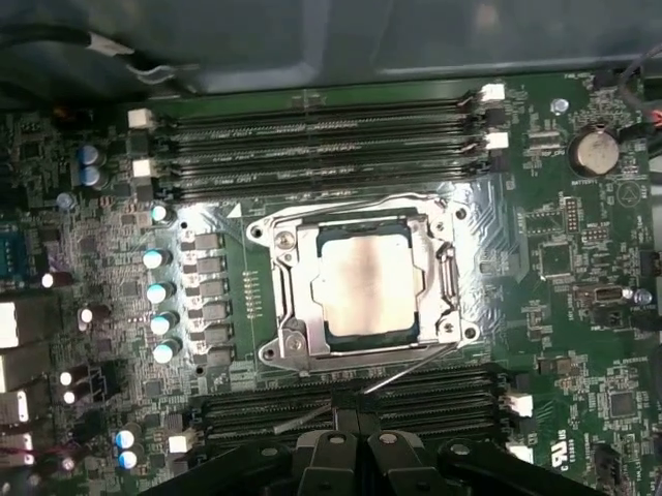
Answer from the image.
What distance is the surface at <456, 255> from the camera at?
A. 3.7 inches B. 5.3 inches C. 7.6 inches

C

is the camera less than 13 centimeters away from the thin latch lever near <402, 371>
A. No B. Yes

A

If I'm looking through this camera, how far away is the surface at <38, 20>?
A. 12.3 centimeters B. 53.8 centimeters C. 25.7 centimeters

A

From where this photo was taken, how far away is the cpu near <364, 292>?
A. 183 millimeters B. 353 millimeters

A

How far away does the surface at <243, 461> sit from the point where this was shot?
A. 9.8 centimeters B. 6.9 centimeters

A

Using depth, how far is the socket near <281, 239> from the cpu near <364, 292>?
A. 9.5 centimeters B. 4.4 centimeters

B

